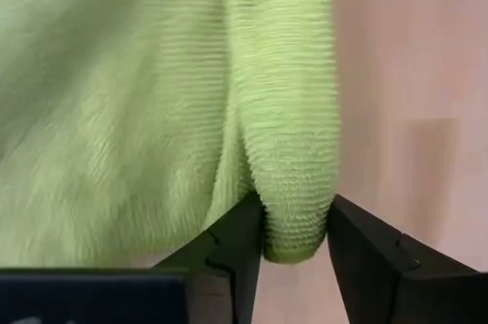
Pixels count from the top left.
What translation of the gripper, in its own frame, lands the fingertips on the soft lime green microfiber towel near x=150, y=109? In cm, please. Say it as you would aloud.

five centimetres left, four centimetres up, zero centimetres forward

